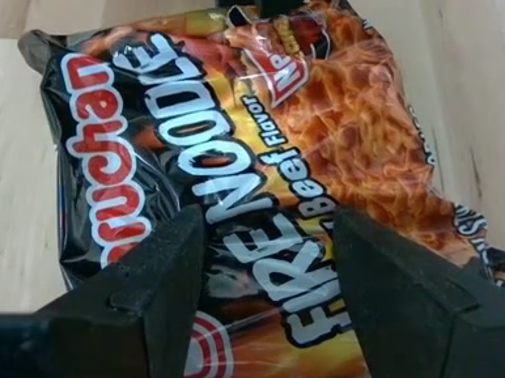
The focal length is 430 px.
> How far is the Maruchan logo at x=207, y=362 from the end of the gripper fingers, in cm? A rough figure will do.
4
